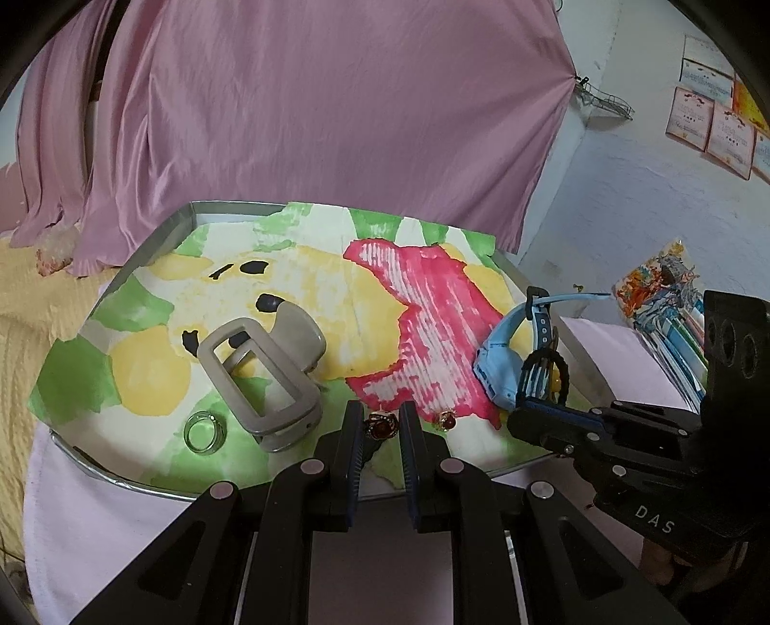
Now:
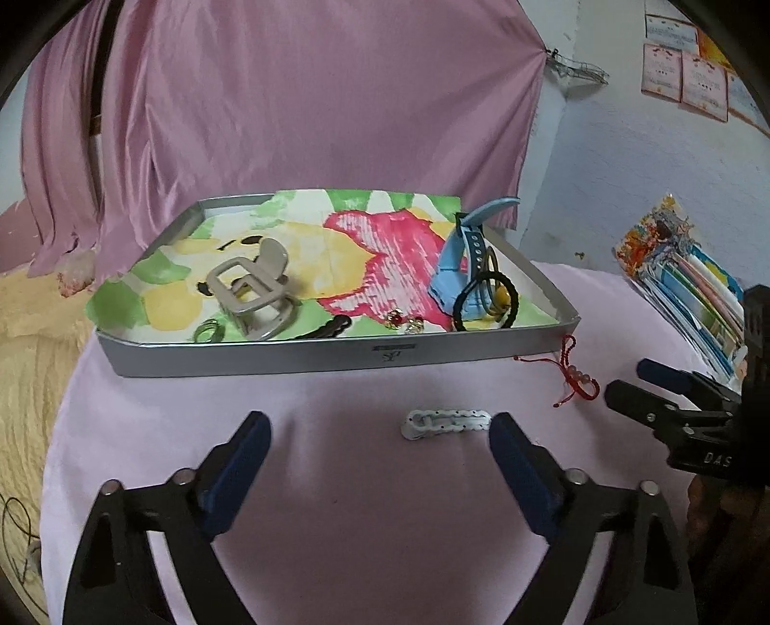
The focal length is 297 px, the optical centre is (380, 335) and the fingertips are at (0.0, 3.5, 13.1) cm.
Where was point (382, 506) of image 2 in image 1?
out of view
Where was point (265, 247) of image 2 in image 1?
[285, 316]
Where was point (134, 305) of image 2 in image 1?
[98, 373]
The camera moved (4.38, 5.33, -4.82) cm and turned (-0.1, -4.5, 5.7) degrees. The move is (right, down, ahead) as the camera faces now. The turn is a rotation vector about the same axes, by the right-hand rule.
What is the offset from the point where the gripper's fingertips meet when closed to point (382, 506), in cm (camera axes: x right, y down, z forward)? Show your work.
In image 1: out of view, so can't triangulate
Depth ≈ 11.8 cm
Right of the camera ≈ 0.1 cm
Down from the camera ≈ 7.8 cm
From the fingertips = (right, down, depth) − fingertips = (0.1, 7.8, 11.8) − (0.0, 3.5, 13.1) = (0.1, 4.3, -1.3) cm
Would the fingertips close on that exact spot? no
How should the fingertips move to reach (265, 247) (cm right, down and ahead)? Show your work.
In image 1: (285, 316)
Lens distortion: too large to triangulate
Depth ≈ 18.1 cm
Right of the camera ≈ -7.7 cm
Down from the camera ≈ -5.8 cm
From the fingertips = (right, down, depth) − fingertips = (-7.7, -5.8, 18.1) − (0.0, 3.5, 13.1) = (-7.7, -9.3, 5.0) cm
Would the fingertips close on that exact spot? no
